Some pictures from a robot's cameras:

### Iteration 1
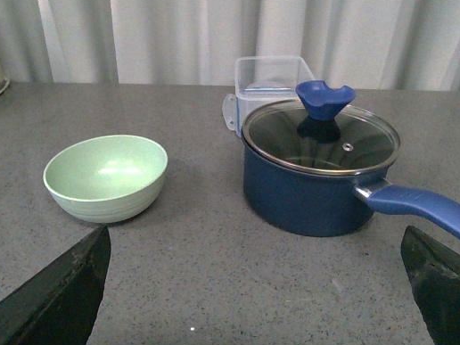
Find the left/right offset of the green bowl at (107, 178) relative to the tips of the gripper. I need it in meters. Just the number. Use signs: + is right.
-0.152

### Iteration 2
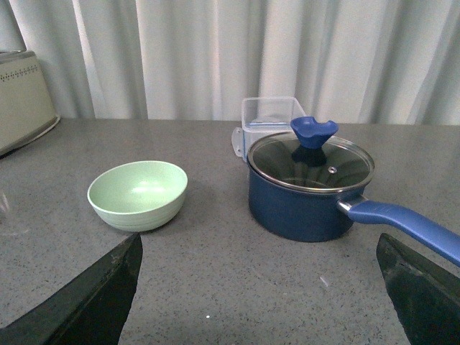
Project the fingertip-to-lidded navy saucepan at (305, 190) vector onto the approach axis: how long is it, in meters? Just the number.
0.201
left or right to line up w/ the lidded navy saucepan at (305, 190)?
right
